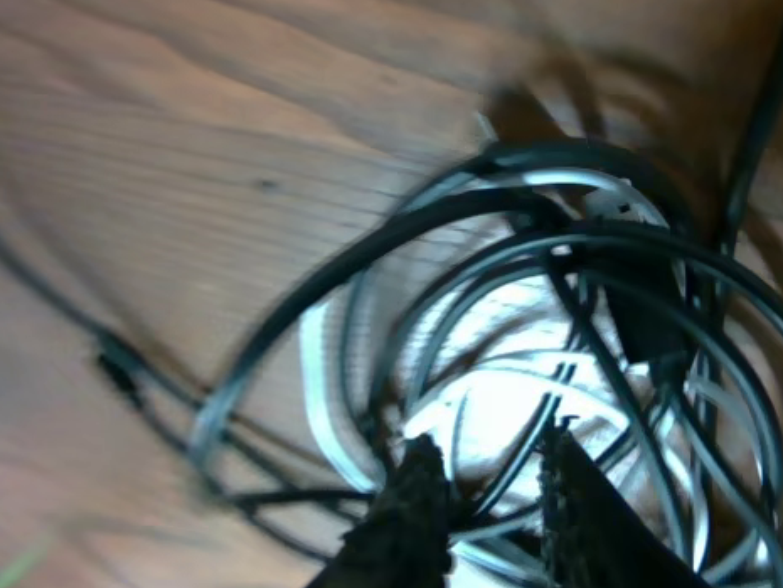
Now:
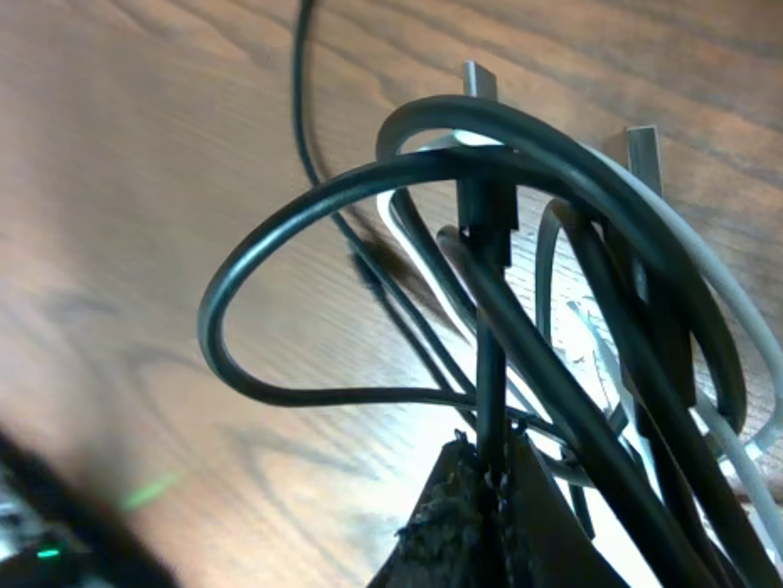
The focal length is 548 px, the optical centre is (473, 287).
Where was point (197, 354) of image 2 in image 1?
out of view
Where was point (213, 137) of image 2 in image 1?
out of view
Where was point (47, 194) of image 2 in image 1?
out of view
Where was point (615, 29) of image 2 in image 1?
out of view
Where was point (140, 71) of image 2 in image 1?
out of view
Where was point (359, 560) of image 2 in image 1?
out of view
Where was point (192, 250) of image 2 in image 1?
out of view
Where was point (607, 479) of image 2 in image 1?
on the gripper
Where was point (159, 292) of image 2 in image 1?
out of view
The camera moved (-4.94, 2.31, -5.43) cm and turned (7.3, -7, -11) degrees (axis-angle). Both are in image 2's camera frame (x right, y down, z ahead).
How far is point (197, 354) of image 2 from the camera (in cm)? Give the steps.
In image 1: out of view, so can't triangulate
Depth ≈ 33.6 cm
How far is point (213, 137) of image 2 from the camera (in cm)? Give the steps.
In image 1: out of view, so can't triangulate
Depth ≈ 29.0 cm
